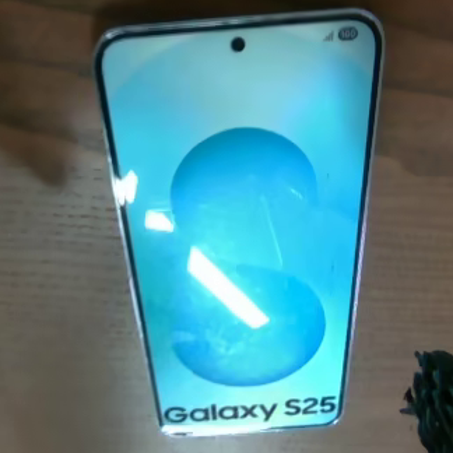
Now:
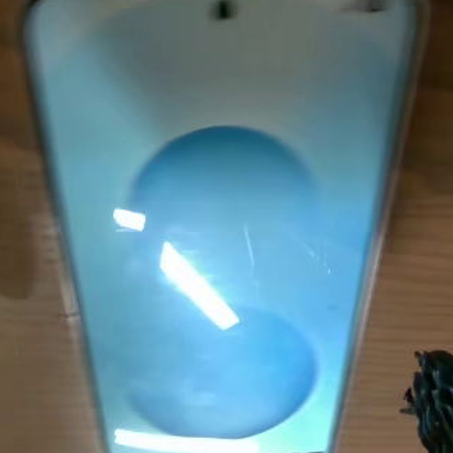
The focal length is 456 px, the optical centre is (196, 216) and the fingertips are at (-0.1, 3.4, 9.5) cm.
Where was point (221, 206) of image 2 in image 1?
[242, 188]
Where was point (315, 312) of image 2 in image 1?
[320, 272]
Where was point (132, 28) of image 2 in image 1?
[174, 61]
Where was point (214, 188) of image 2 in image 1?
[236, 174]
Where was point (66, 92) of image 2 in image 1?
[127, 109]
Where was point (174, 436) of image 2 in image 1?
[210, 383]
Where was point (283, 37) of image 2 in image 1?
[282, 61]
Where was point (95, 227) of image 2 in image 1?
[146, 209]
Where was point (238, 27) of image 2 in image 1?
[249, 56]
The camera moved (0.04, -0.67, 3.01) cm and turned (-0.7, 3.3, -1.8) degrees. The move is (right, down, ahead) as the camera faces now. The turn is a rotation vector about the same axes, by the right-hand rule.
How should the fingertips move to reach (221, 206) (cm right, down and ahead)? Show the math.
Match in image 1: (242, 188)
Lens distortion: small
Corrected for the turn = (242, 188) rotated by (0.7, -3.3, 1.8) degrees = (217, 184)
Shift in y = 184 - 206 = -22 px
Pixels from centre = 184 - 216 = -32 px
Depth = (focal length * move down - pixels from centre * move ahead) / shift = (456 * (-0.67) - (-32) * 3.01) / (-22) = (-305.52 - (-96.32)) / (-22) = -209.2 / (-22) = 9.5 cm
Right of the camera = (x - centre x) * depth / focal length = (221 - 196) * 9.5 / 456 = 0.5 cm
Down from the camera = (y - centre y) * depth / focal length = (206 - 216) * 9.5 / 456 = -0.2 cm
Offset = (right, down, depth) - fingertips = (0.5, -0.2, 9.5) - (-0.1, 3.4, 9.5) = (0.6, -3.6, 0.0) cm
Is that point where the fingertips would close? no
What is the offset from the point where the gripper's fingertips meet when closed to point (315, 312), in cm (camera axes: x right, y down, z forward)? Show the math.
Match in image 1: (320, 272)
Lens distortion: small
Corrected for the turn = (320, 272) rotated by (0.7, -3.3, 1.8) degrees = (290, 269)
Shift in y = 269 - 312 = -43 px
Pixels from centre = 269 - 216 = 53 px
Depth = (focal length * move down - pixels from centre * move ahead) / shift = (456 * (-0.67) - 53 * 3.01) / (-43) = (-305.52 - 159.53) / (-43) = -465.05 / (-43) = 10.8 cm
Right of the camera = (x - centre x) * depth / focal length = (315 - 196) * 10.8 / 456 = 2.8 cm
Down from the camera = (y - centre y) * depth / focal length = (312 - 216) * 10.8 / 456 = 2.3 cm
Offset = (right, down, depth) - fingertips = (2.8, 2.3, 10.8) - (-0.1, 3.4, 9.5) = (2.9, -1.1, 1.3) cm
Is that point where the fingertips would close? no
